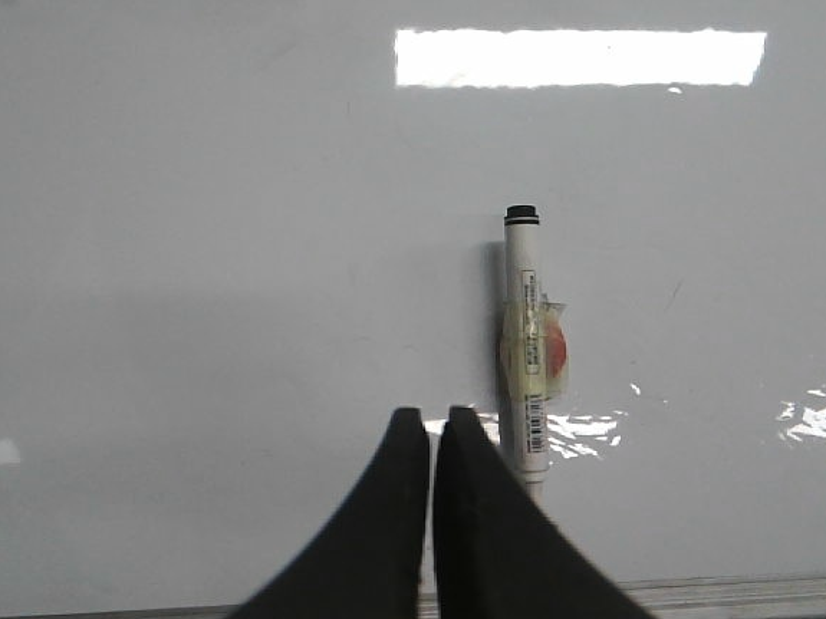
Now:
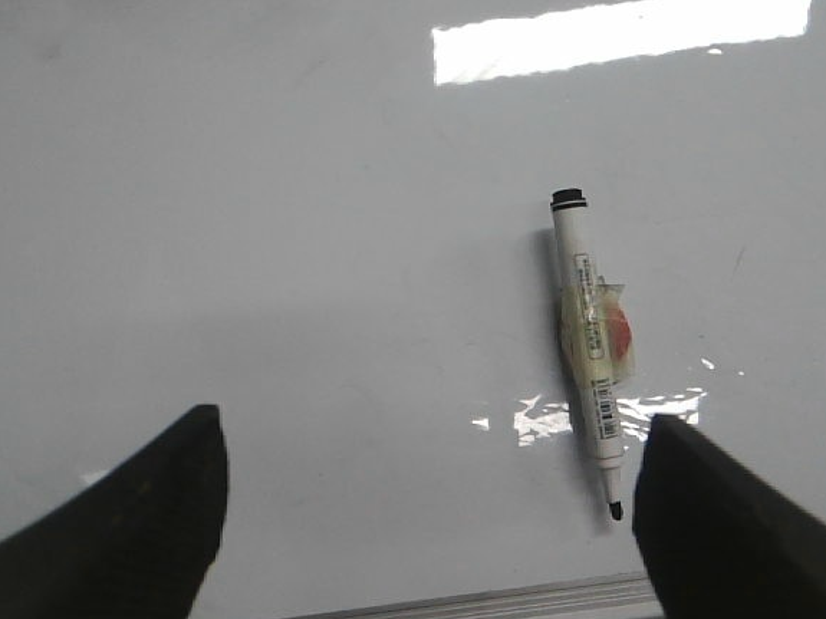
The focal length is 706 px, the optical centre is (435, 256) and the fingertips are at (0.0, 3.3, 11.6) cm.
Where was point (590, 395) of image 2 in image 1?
[522, 409]
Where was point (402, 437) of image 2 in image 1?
[329, 433]
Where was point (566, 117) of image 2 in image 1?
[528, 134]
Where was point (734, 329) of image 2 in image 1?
[664, 358]
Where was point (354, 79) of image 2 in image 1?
[319, 70]
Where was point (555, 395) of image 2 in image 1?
[487, 406]
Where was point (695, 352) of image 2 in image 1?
[626, 377]
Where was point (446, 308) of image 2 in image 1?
[389, 309]
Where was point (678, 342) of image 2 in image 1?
[611, 365]
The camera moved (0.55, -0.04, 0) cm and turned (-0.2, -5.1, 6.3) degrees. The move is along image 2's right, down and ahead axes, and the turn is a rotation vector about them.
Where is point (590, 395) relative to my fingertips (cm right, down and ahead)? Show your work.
Same point in image 1: (522, 409)
Lens distortion: small
Without the rotation = (522, 409) rotated by (0.2, 5.1, -6.3) degrees = (603, 395)
Disparity in x = 603 - 590 = 13 px
Pixels from centre = 603 - 435 = 168 px
Depth = (focal length · move right - pixels from centre · move ahead) / disparity = (706 · 0.55 - 168 · 0) / 13 = (388.3 - 0) / 13 = 388.3 / 13 = 29.9 cm
Right of the camera = (x - centre x) · depth / focal length = (590 - 435) · 29.9 / 706 = 6.6 cm
Down from the camera = (y - centre y) · depth / focal length = (395 - 256) · 29.9 / 706 = 5.9 cm
Offset = (right, down, depth) - fingertips = (6.6, 5.9, 29.9) - (0.0, 3.3, 11.6) = (6.6, 2.6, 18.3) cm
Would closing now pinch that exact spot? no
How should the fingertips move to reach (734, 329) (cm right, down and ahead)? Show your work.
Same point in image 1: (664, 358)
Lens distortion: small
Without the rotation = (664, 358) rotated by (0.2, 5.1, -6.3) degrees = (746, 329)
Disparity in x = 746 - 734 = 12 px
Pixels from centre = 746 - 435 = 311 px
Depth = (focal length · move right - pixels from centre · move ahead) / disparity = (706 · 0.55 - 311 · 0) / 12 = (388.3 - 0) / 12 = 388.3 / 12 = 32.4 cm
Right of the camera = (x - centre x) · depth / focal length = (734 - 435) · 32.4 / 706 = 13.7 cm
Down from the camera = (y - centre y) · depth / focal length = (329 - 256) · 32.4 / 706 = 3.4 cm
Offset = (right, down, depth) - fingertips = (13.7, 3.4, 32.4) - (0.0, 3.3, 11.6) = (13.7, 0.1, 20.8) cm
Would closing now pinch that exact spot? no
